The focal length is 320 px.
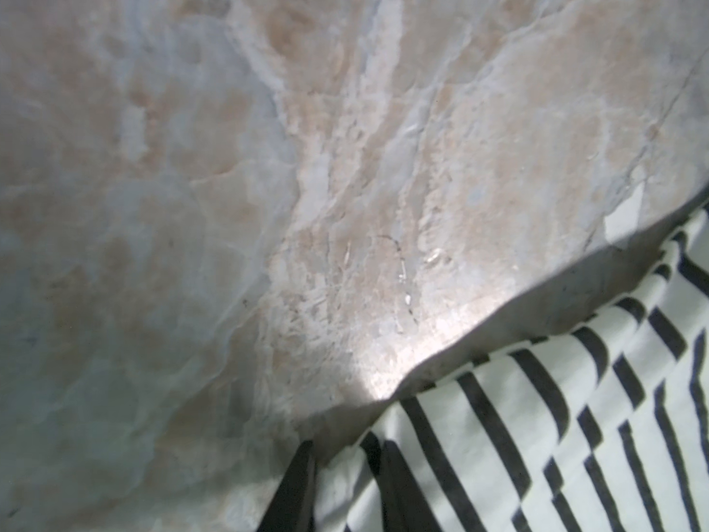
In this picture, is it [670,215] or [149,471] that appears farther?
[670,215]

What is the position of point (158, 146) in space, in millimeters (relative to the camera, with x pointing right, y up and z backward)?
(-43, 24, -70)

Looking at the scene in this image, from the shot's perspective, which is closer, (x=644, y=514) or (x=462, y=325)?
(x=462, y=325)

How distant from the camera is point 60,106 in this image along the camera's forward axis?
2.53 inches

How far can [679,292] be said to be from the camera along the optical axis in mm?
113

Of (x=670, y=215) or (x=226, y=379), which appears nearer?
(x=226, y=379)

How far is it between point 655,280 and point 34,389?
0.591ft

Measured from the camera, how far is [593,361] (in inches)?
3.86

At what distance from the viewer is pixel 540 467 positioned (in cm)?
9.6

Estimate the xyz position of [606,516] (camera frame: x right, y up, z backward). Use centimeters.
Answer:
(11.0, -10.2, -14.1)

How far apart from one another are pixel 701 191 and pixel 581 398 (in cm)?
8.5

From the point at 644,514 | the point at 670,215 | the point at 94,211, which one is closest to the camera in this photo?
the point at 94,211

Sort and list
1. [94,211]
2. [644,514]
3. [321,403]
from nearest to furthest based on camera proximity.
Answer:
[94,211], [321,403], [644,514]

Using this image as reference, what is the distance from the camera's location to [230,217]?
0.254ft

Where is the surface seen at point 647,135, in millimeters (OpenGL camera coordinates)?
(94, 39, -106)

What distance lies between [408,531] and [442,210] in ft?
0.232

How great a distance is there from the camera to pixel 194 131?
72mm

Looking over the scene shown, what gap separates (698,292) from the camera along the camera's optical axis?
113 mm

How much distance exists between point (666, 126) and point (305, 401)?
0.461 ft

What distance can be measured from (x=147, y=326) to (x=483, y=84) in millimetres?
104

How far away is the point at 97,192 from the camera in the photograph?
0.069 meters

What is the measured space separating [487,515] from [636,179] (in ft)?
0.361

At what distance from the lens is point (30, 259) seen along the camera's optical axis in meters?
0.068
